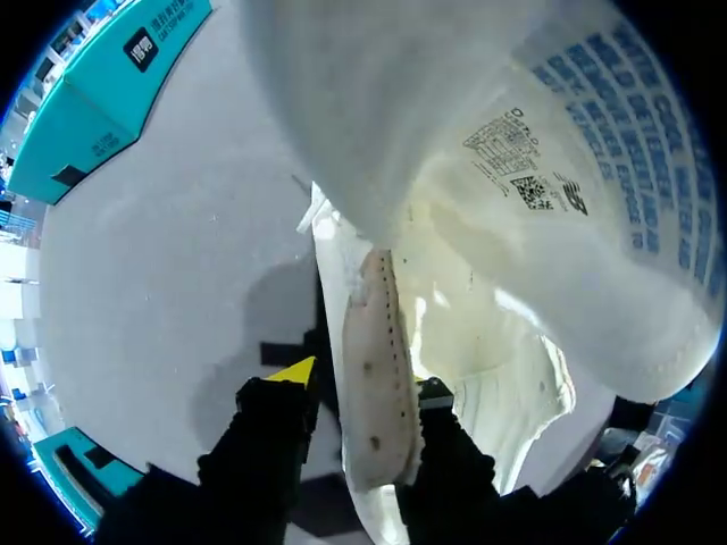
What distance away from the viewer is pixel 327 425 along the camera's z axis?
142 millimetres

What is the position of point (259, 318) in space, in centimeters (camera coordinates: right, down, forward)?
(-6.2, 3.0, 14.5)

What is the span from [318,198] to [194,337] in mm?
134

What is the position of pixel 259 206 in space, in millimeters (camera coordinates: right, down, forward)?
(-65, -45, 150)

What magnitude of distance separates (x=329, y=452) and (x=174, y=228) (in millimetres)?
207

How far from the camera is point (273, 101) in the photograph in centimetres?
15.6

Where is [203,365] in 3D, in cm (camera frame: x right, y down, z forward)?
(-11.1, 6.8, 14.0)

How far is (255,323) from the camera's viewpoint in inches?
5.70

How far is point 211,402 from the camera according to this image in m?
0.138

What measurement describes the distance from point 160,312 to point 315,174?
0.525 ft

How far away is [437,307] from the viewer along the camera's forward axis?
0.142 meters

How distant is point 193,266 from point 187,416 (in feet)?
0.413

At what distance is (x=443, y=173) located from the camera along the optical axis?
0.489 ft

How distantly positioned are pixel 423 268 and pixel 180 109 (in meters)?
0.276

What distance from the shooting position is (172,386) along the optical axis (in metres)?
0.137

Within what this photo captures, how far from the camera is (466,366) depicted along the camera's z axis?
0.451 feet

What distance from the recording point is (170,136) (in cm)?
15.1
